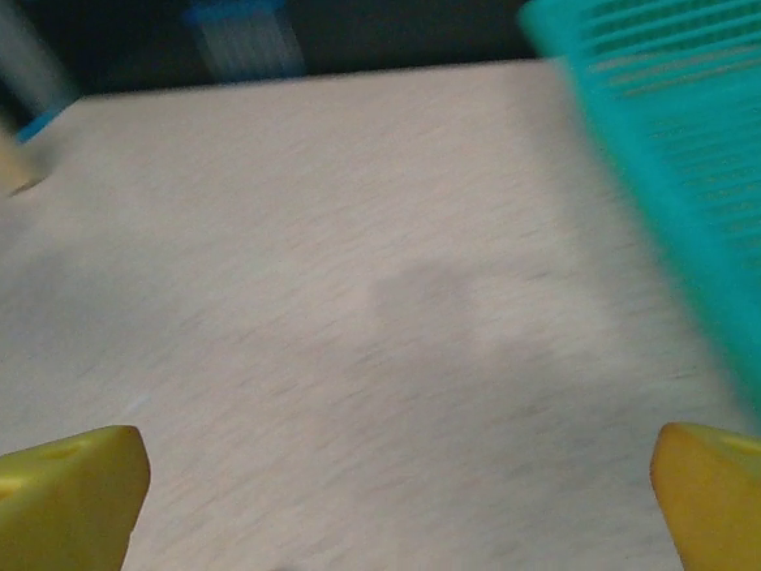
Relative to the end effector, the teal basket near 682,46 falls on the right.
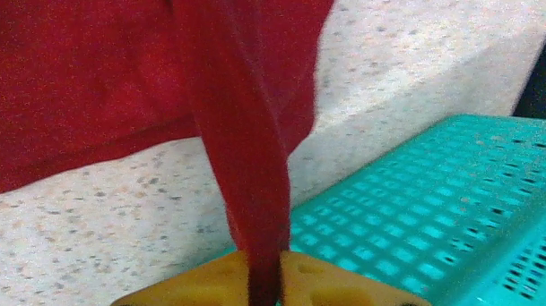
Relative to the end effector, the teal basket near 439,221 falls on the right.
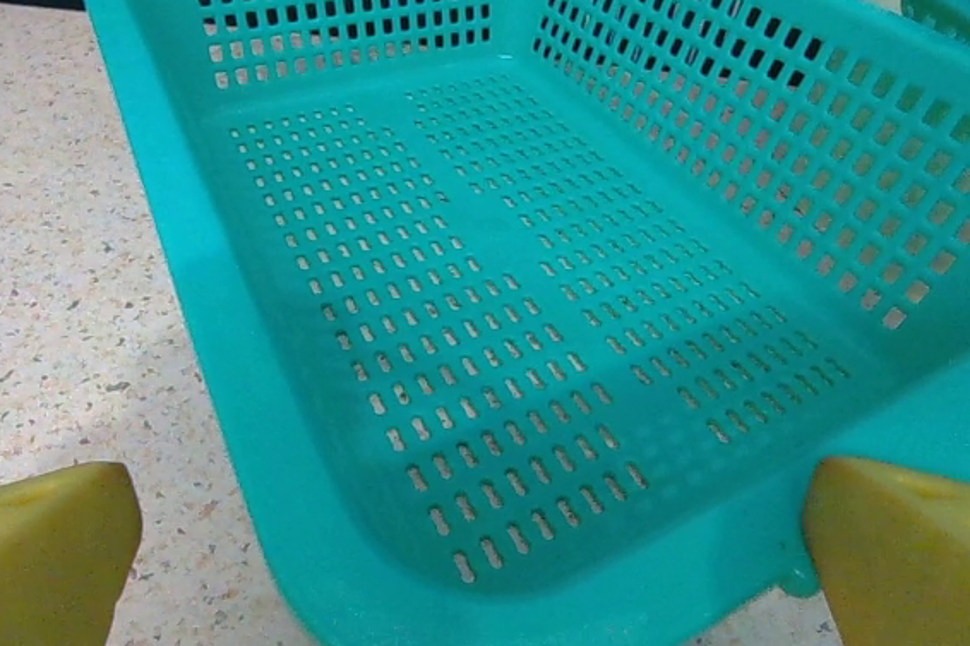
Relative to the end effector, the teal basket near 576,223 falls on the right.
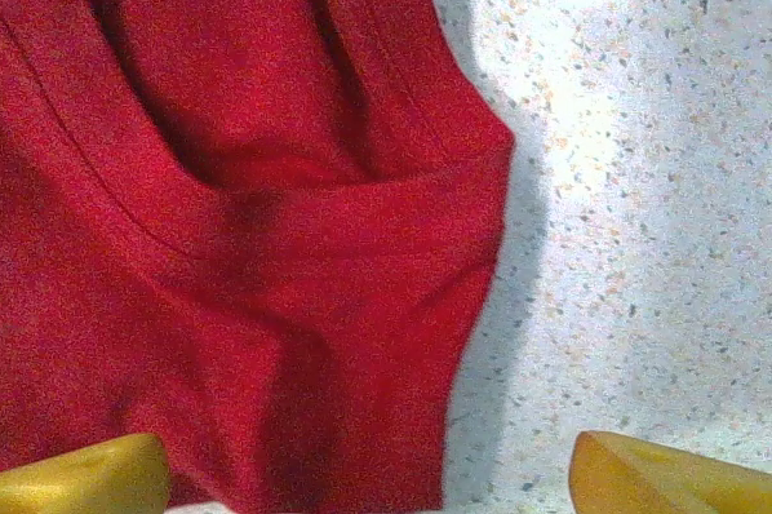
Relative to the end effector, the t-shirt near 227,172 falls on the left.
